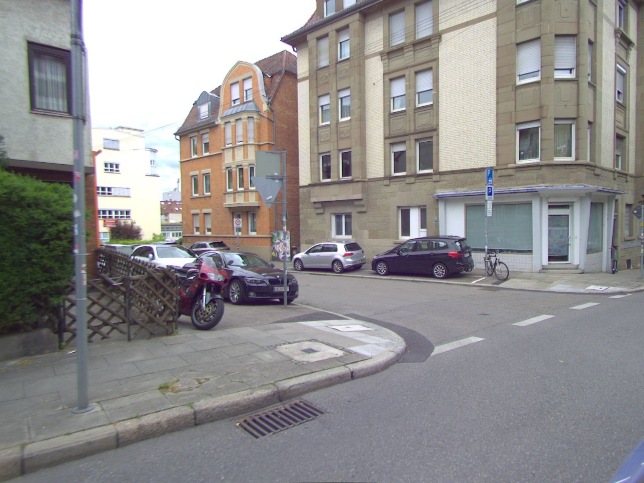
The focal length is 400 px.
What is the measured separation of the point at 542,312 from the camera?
8595 mm

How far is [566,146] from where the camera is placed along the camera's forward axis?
1624 centimetres

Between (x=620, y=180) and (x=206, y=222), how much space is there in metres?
27.8

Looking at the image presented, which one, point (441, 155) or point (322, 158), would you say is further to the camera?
point (322, 158)

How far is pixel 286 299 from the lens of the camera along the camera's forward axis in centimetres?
982

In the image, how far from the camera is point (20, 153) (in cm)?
936

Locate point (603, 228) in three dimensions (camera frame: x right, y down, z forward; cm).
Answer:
(1280, -57, 1771)

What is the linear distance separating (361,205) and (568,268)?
10.4 m

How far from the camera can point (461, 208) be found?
60.4ft

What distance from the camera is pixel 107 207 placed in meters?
65.1

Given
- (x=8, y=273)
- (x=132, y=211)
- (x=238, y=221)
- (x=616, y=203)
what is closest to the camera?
(x=8, y=273)

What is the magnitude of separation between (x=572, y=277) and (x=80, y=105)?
52.7 ft

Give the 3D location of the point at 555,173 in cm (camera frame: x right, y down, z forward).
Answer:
(950, -266, 1586)

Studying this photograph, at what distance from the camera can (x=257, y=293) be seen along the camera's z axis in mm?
9797

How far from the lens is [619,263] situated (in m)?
17.5

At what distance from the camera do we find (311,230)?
24892 millimetres

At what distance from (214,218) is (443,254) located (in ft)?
69.0

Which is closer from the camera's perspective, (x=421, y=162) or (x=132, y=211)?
(x=421, y=162)

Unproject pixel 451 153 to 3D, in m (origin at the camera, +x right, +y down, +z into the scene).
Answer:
(6.13, -3.98, 18.58)

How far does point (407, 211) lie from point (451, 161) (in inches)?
132

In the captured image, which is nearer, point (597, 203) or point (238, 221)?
point (597, 203)

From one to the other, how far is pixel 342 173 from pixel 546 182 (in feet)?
34.7

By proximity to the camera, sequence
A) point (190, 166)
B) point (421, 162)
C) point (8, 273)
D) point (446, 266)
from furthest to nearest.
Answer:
1. point (190, 166)
2. point (421, 162)
3. point (446, 266)
4. point (8, 273)
